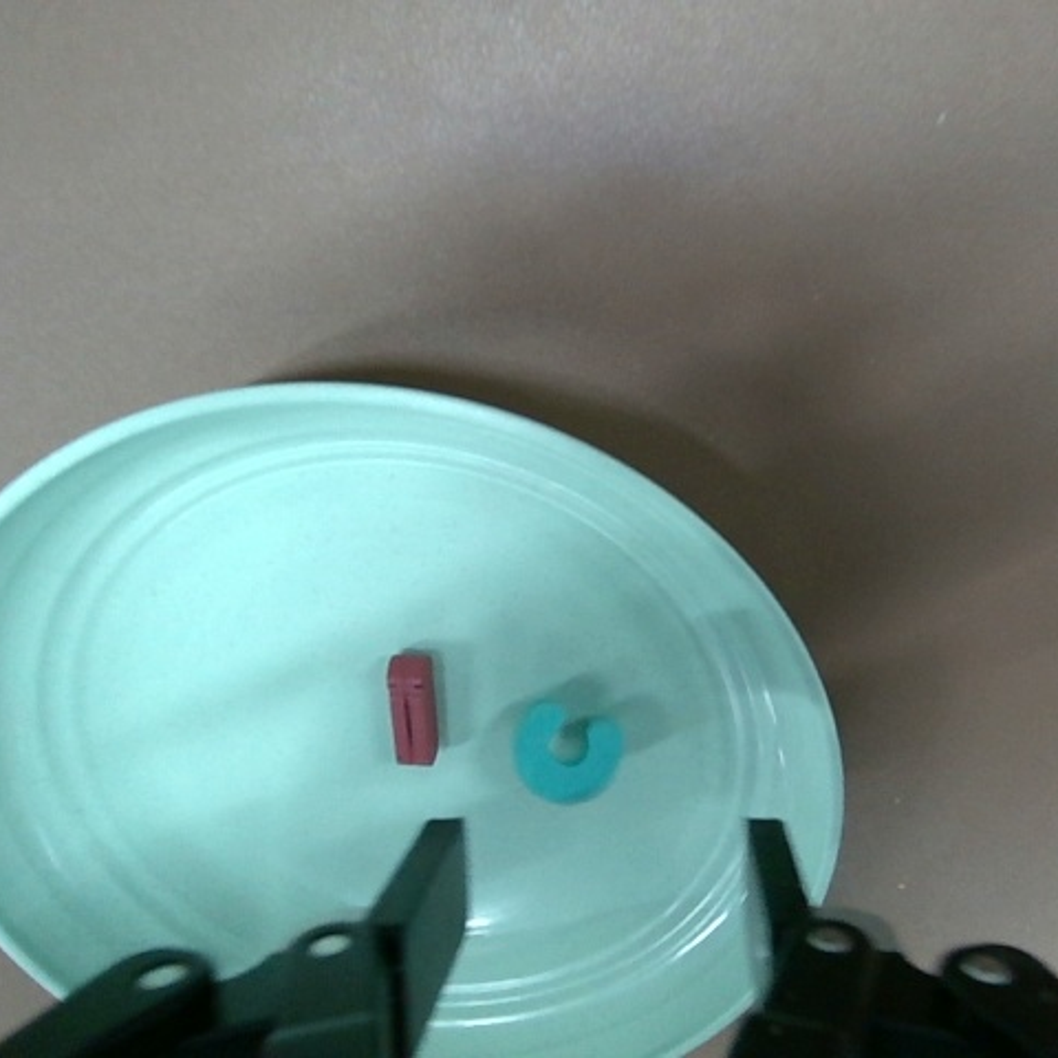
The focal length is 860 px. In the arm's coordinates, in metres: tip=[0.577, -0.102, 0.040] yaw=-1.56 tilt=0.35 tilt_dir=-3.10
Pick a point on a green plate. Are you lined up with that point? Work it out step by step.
Green plate: at (181, 605)
Where the gripper would land: (609, 752)
Gap right in the picture ≈ -0.093 m
Gap up in the picture ≈ 0.036 m
Picture right, in the arm's axes = (cos(yaw), sin(yaw)) = (cos(-1.56), sin(-1.56)) = (0.011, -1.000)
Picture up, in the arm's axes = (-sin(yaw), cos(yaw)) = (1.000, 0.011)
Move = gap right * picture right + gap up * picture up = -0.093 * (0.011, -1.000) + 0.036 * (1.000, 0.011) = (0.035, 0.093) m
Goal = tip + move = (0.577, -0.102) + (0.035, 0.093) = (0.612, -0.009) m
Distance to move = sqrt(0.035^2 + 0.093^2) = 0.099 m
Lined up (within 0.02 m)? 0.099 >= 0.02, so no
